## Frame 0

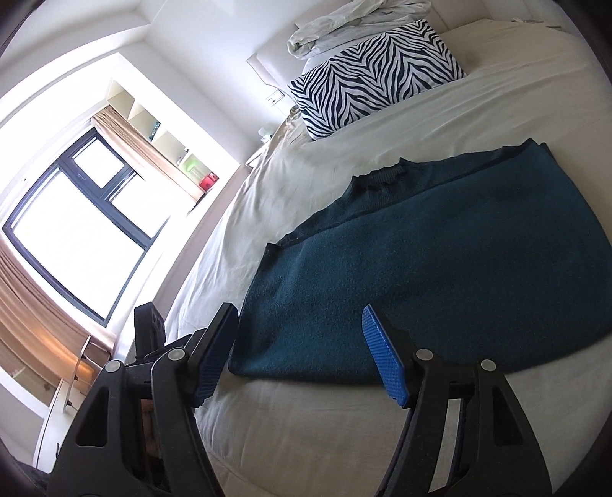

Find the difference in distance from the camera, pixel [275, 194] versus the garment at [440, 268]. 0.492m
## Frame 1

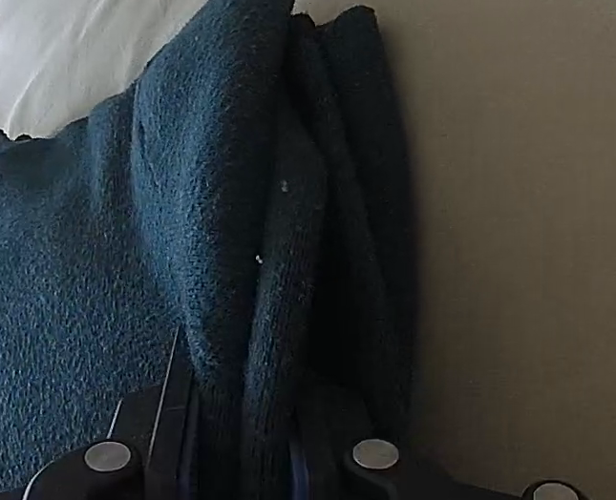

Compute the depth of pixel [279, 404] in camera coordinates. 0.097m
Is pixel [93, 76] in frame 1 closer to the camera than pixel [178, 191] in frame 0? Yes
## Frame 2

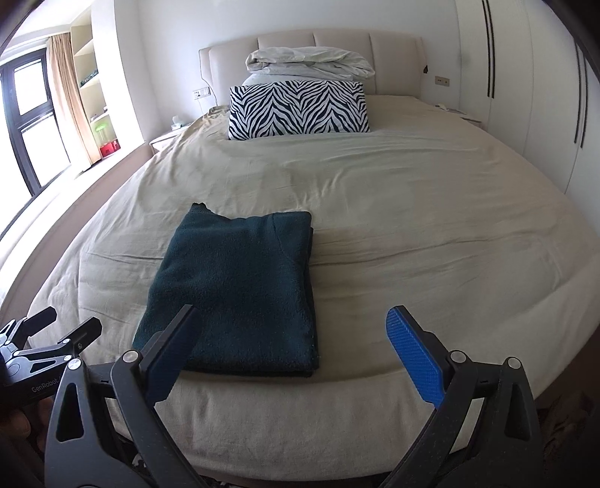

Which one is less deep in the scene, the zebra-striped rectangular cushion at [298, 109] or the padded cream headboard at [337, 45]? The zebra-striped rectangular cushion
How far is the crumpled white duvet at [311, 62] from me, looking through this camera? 0.869m
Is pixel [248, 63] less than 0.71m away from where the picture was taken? No
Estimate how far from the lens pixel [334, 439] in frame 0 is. 0.180m
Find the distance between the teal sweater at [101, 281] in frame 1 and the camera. 0.186m
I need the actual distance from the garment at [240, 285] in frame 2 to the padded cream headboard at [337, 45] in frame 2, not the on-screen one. 1.948m
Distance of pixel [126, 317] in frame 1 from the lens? 0.172m
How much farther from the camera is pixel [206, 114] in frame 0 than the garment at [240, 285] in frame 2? 1.632m
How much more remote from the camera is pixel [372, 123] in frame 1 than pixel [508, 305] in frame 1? 0.027m
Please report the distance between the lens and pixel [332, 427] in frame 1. 0.093m
